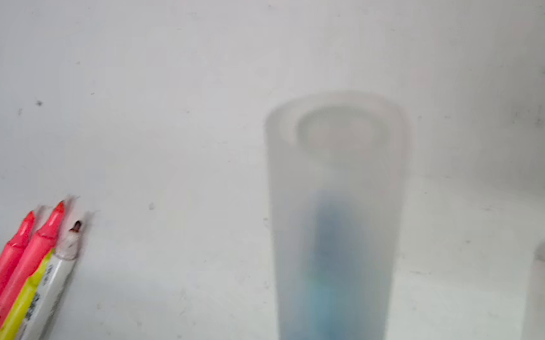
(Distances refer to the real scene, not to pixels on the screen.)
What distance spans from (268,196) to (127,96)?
145mm

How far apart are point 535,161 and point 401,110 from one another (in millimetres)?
71

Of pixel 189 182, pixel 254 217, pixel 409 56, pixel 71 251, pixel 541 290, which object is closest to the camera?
pixel 541 290

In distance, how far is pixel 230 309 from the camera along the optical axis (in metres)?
0.26

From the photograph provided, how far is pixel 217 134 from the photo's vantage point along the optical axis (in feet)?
0.94

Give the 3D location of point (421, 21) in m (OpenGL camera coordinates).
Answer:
(0.084, 0.077, -0.228)

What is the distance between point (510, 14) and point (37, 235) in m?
0.34

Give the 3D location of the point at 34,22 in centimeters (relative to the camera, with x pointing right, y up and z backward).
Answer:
(-20.8, 12.4, -41.1)

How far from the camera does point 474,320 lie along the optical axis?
193 millimetres

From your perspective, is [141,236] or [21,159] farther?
[21,159]

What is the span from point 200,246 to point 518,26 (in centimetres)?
21.8

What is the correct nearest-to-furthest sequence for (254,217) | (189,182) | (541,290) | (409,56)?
(541,290) < (409,56) < (254,217) < (189,182)

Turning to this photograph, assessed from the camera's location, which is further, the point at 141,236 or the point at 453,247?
the point at 141,236

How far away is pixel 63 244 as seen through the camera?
32.5cm

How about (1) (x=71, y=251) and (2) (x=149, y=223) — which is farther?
(1) (x=71, y=251)

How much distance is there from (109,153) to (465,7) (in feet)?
0.85

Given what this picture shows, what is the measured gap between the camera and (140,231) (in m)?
0.31

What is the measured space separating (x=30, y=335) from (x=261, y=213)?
0.623ft

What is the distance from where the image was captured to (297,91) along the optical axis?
0.856ft

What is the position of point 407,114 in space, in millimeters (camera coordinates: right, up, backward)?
(74, 28, -224)

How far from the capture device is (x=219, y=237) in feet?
0.90

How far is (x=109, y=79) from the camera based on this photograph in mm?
348

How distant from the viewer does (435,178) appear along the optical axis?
21.1 cm
